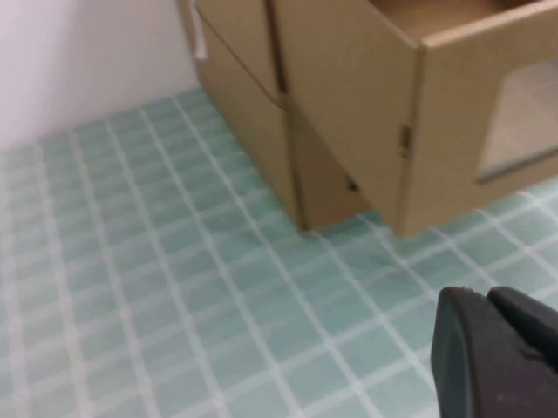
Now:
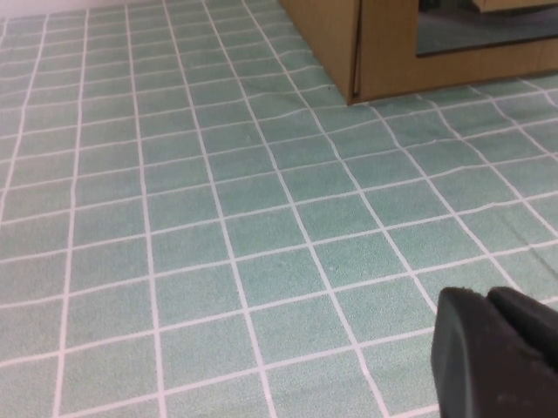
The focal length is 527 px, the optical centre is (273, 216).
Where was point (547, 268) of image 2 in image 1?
hidden
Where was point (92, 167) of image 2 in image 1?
[82, 353]
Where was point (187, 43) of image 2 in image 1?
[140, 175]
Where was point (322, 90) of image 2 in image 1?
[274, 218]
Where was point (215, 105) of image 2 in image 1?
[181, 254]
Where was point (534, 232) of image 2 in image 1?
hidden
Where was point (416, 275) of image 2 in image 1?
out of view
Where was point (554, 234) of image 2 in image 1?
hidden
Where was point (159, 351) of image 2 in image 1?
out of view
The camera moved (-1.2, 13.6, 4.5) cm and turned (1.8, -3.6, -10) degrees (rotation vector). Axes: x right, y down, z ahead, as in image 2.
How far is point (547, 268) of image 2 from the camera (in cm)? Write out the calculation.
In image 1: hidden, so can't triangulate
Depth ≈ 29.6 cm
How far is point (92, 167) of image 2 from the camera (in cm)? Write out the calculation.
In image 1: (82, 353)
Lens distortion: small
With the camera's turn undone = (82, 353) rotated by (-1.8, 3.6, 10) degrees = (95, 336)
Shift in y = 336 − 167 = 169 px
Pixels from centre = 336 − 216 = 120 px
Depth = (focal length × move down − pixels from centre × move ahead) / shift = (527 × 13.6 − 120 × 4.5) / 169 = (7167.2 − 540) / 169 = 6627.2 / 169 = 39.2 cm
